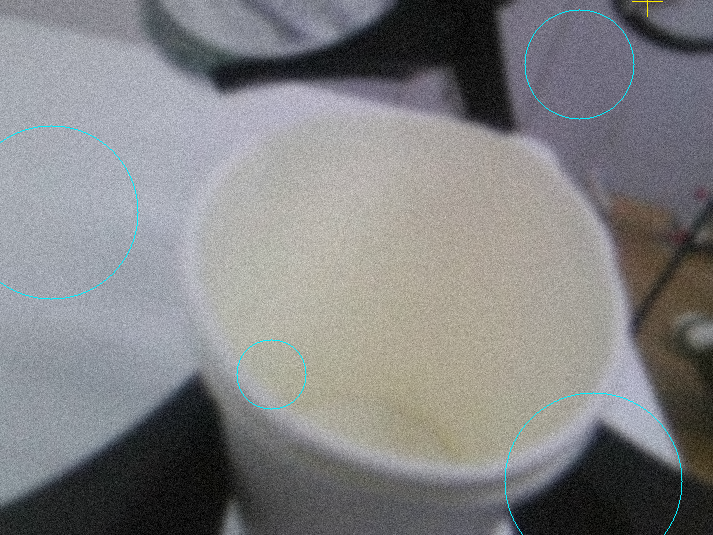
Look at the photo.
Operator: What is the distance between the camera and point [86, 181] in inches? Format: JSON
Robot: {"estimate_in": 12.9}
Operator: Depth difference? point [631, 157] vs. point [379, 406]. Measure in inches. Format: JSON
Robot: {"estimate_in": 73.3}
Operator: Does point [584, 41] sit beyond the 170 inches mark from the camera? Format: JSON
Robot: {"estimate": false}
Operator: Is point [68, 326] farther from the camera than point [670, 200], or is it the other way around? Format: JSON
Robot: {"estimate": "point [670, 200]"}
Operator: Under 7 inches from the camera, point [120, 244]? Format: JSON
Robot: {"estimate": false}
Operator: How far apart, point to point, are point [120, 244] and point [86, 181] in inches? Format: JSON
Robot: {"estimate_in": 2.6}
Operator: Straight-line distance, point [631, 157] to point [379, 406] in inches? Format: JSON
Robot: {"estimate_in": 84.3}
